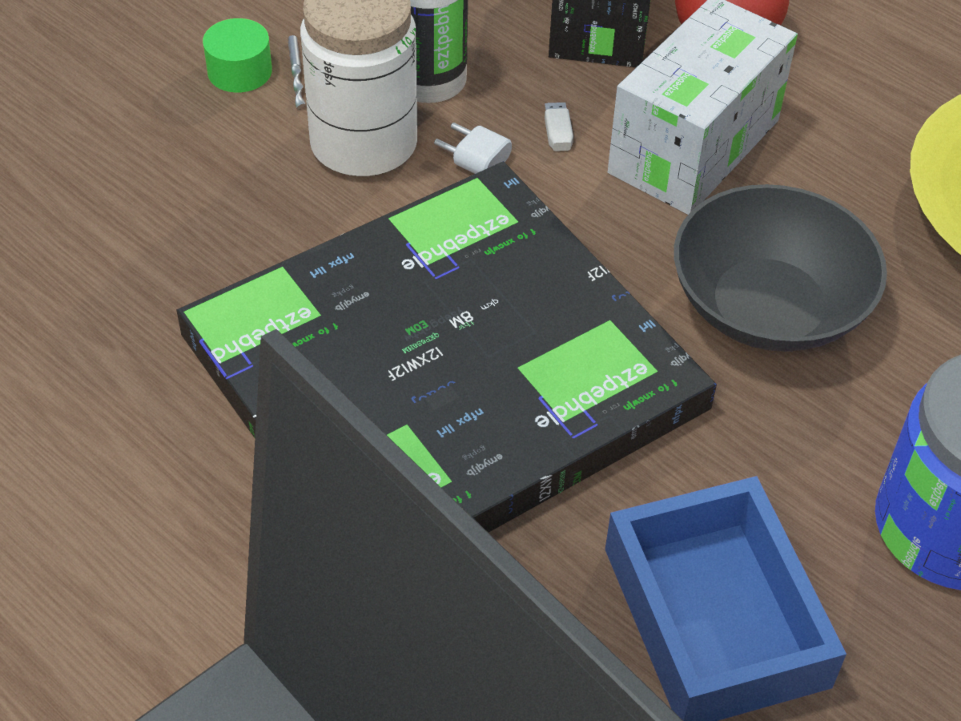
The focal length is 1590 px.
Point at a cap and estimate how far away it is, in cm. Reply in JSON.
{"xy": [237, 55], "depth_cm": 106.5}
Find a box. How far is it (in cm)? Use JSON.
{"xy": [466, 344], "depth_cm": 91.6}
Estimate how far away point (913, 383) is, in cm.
93.6
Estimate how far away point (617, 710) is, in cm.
56.4
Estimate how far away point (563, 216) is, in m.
1.016
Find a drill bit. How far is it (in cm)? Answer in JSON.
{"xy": [295, 70], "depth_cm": 109.2}
